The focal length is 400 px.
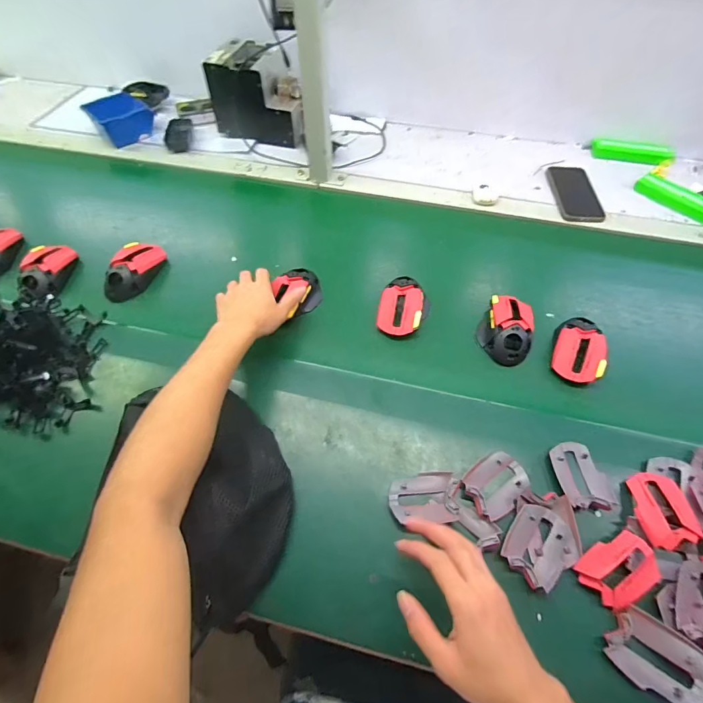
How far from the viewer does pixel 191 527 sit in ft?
1.27

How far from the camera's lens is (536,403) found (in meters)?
0.56

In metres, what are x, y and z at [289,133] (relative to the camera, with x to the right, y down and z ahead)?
(-0.130, -0.454, 0.844)

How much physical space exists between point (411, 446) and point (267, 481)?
178 millimetres

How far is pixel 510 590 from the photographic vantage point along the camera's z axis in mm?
433

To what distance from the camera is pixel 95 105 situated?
2.759 feet

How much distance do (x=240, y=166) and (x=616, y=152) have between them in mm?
761

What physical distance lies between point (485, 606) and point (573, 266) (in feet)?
1.88

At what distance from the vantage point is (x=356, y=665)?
0.47 meters

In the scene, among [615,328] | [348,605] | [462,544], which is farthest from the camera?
[615,328]

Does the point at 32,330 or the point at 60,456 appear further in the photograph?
the point at 32,330

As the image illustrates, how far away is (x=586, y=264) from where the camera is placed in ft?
2.25

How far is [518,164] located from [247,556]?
85.1 cm

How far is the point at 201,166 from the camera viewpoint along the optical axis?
32.28 inches

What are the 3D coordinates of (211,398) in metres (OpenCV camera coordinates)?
(-0.140, 0.047, 0.405)

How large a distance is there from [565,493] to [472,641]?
0.21m

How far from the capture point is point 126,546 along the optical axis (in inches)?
10.99

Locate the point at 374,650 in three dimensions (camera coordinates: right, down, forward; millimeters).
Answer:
(23, 297, 401)

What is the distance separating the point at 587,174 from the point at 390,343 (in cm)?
56.0

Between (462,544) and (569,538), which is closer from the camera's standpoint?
(462,544)

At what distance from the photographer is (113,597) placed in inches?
9.81

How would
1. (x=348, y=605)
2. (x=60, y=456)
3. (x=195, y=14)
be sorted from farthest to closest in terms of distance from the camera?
(x=195, y=14)
(x=60, y=456)
(x=348, y=605)

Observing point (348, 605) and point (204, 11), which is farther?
point (204, 11)
